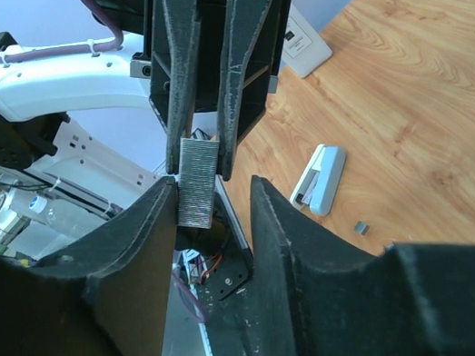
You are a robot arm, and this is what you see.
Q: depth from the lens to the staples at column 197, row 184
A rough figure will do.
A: 5 in
